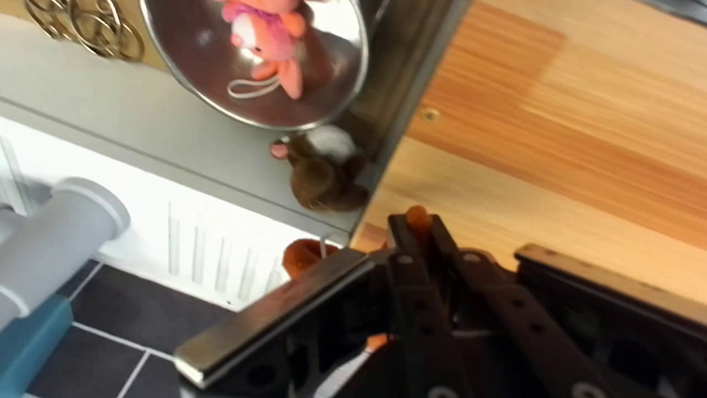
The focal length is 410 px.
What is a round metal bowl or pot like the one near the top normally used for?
It is normally used for holding, mixing or cooking food.

Which is nearer to us in this shot, the steel pot at <190, 39> or the surface at <659, 250>? Answer in a sentence.
The surface at <659, 250> is closer to the camera.

What is the depth value of the spot at <321, 179>? Tell me briefly.
Around 21.9 cm.

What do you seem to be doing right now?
I seem to be handling a small orange toy with my gripper, perhaps picking it up or moving it.

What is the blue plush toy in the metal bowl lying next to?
The toy in the bowl is pink, not blue.

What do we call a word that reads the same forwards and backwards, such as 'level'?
A word like that is called a palindrome.

Is the pink plush toy at <274, 44> or the surface at <476, 204> the nearer one? Answer in a sentence.
The surface at <476, 204> is nearer the lens.

